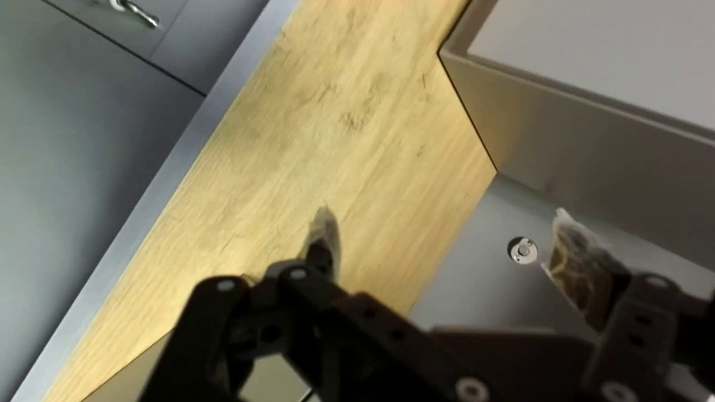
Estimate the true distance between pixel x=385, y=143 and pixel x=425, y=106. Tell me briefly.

Around 6.8 cm.

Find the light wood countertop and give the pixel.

x=340, y=162

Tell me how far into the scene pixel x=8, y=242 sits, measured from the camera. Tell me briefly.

32.4 cm or so.

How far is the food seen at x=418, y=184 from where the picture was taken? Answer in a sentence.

This photo doesn't show any food.

